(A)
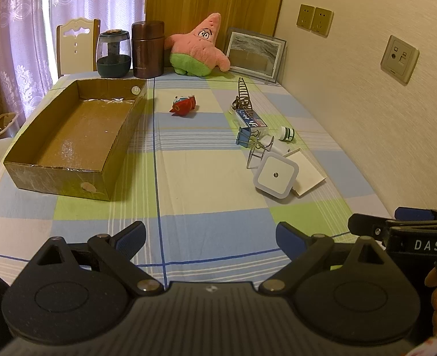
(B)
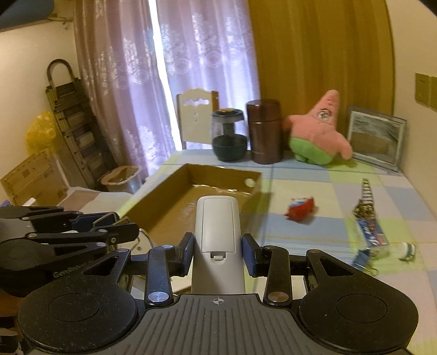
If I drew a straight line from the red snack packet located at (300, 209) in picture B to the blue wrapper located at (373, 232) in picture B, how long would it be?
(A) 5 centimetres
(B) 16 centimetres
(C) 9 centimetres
B
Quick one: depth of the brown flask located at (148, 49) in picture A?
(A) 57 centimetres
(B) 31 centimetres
A
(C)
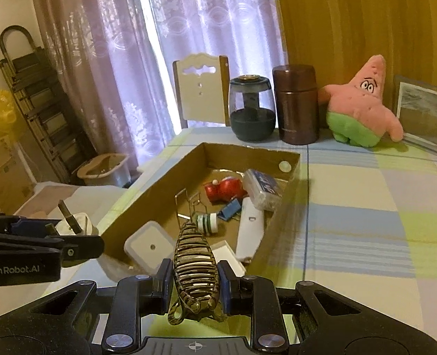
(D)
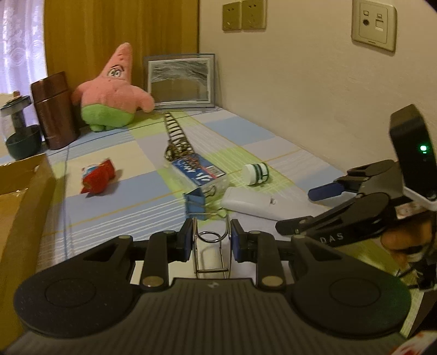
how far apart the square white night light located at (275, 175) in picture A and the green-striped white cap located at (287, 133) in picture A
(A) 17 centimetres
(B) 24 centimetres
A
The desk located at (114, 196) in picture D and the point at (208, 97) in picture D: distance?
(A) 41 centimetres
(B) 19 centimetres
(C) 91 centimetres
A
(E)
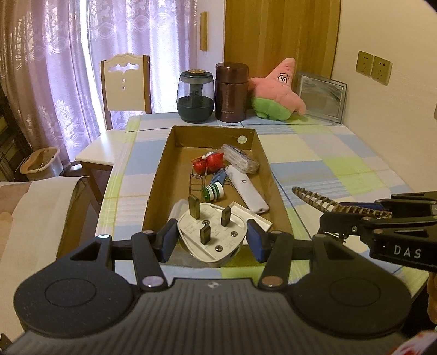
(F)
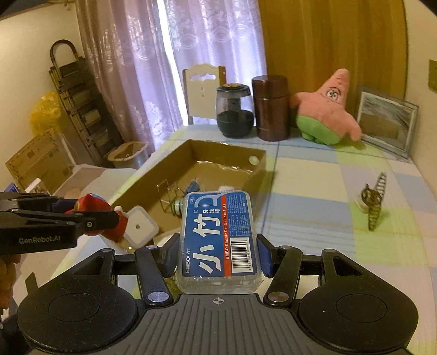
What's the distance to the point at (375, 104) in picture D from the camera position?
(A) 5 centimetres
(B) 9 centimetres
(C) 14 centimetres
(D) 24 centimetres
D
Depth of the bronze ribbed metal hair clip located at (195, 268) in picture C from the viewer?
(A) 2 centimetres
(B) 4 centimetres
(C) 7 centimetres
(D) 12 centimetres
D
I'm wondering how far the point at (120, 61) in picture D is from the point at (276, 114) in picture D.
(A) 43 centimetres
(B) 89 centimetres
A
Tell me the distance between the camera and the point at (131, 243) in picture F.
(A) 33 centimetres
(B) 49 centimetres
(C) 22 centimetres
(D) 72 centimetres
A
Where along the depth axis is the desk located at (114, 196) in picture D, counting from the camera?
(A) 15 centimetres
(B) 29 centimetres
B
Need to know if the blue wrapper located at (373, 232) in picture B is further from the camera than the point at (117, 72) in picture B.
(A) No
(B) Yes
A
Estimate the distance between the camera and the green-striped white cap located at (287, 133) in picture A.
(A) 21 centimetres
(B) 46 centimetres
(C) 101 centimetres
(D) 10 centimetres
B
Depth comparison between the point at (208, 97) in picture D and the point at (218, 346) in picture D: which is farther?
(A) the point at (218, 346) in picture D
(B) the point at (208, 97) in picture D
B
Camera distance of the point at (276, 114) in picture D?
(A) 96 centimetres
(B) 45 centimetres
B
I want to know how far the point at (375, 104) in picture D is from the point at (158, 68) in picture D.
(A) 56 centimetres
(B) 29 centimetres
A
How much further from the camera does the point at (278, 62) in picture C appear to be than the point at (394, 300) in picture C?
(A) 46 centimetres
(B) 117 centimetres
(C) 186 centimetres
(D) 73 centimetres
B
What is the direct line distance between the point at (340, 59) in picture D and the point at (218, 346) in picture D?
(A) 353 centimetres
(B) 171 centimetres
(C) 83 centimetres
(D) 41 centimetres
D
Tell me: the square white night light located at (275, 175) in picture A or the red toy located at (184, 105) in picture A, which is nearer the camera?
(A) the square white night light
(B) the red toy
A
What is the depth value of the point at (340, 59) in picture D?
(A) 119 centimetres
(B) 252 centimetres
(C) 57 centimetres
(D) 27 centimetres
D
